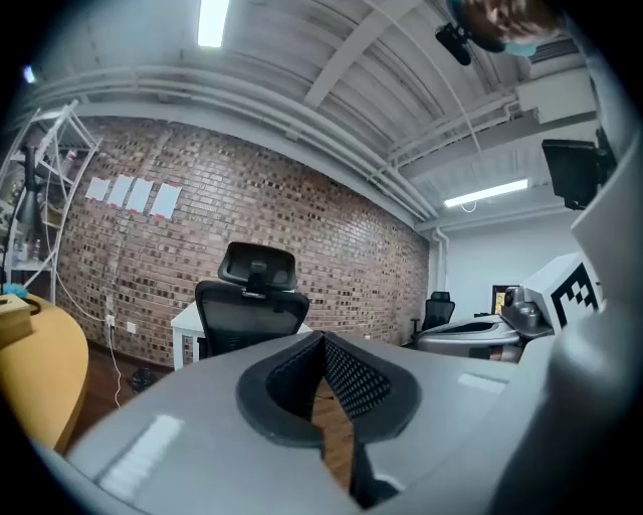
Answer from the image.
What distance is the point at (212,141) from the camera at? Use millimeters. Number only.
1068

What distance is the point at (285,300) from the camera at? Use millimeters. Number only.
624

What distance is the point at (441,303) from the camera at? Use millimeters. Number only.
2072

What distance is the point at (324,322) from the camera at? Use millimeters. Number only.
1575

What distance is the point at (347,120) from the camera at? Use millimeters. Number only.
1386

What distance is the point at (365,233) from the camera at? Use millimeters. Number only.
1978

